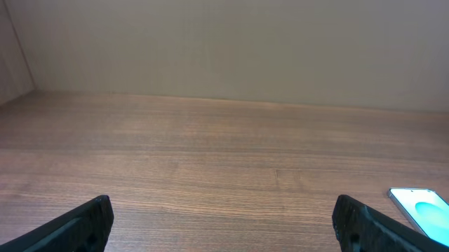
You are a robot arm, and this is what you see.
Prompt: Is the phone at pixel column 423, row 206 right of the gripper or left of it?
Response: right

Prompt: How much more must the gripper move forward for its fingers to be level with the phone at pixel column 423, row 206?
Response: about 6.5 inches

Prompt: What vertical offset, in the gripper frame, lies between the phone at pixel column 423, row 206 and the gripper's approach axis?
Response: 6.7 inches down

